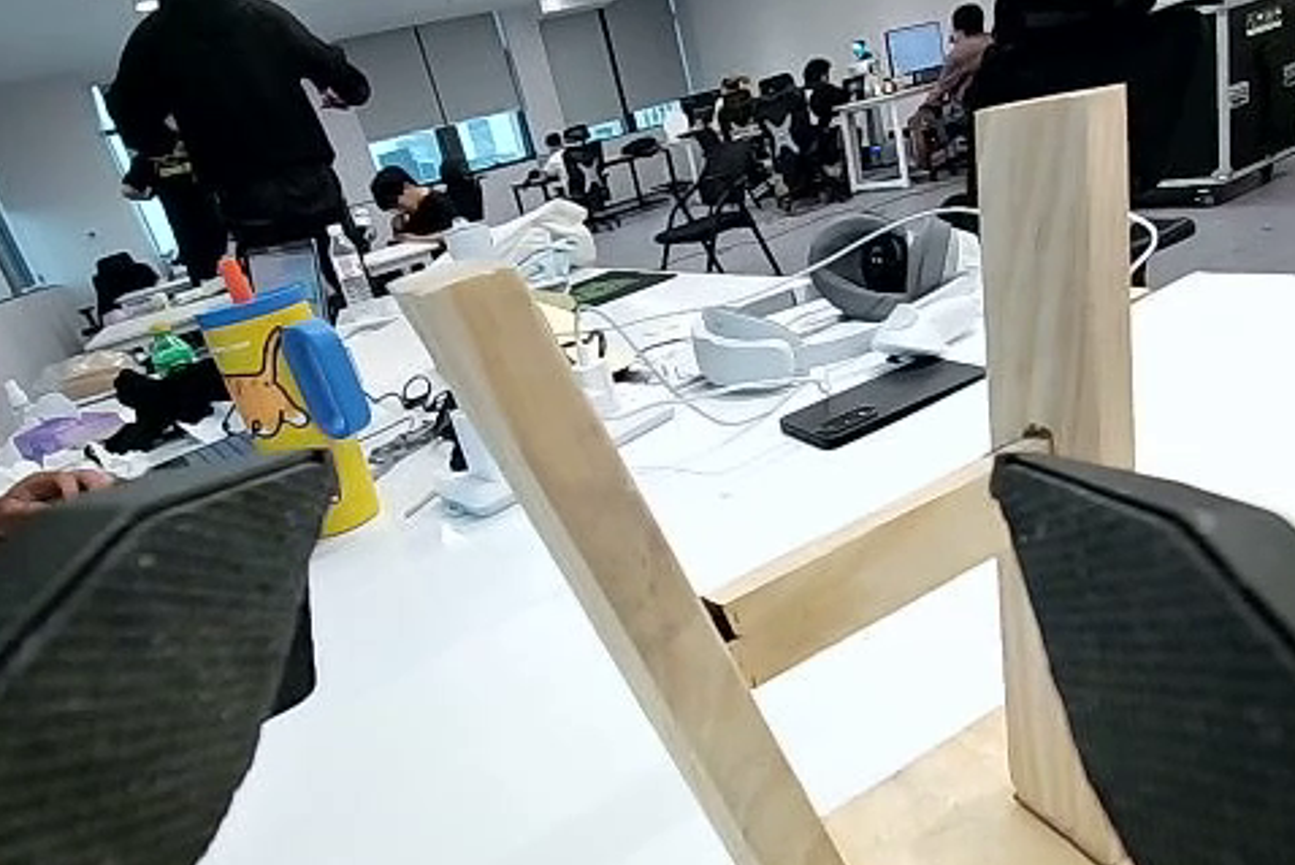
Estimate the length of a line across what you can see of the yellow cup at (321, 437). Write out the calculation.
Real size ≈ 20.6 cm
Endpoints: (252, 299), (363, 522)
Apparent size = √((363 - 252)² + (522 - 299)²) = 249 px
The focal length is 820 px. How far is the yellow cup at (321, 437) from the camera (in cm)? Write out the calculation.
Distance from the camera = focal length · real size / apparent size = 820 · 20.6 / 249 = 67.8 cm
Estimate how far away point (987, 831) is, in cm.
25.7
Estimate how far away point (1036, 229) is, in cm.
23.1
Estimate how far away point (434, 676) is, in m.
0.461
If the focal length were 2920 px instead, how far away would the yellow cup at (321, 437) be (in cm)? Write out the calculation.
Distance from the camera = focal length · real size / apparent size = 2920 · 20.6 / 249 = 241.6 cm
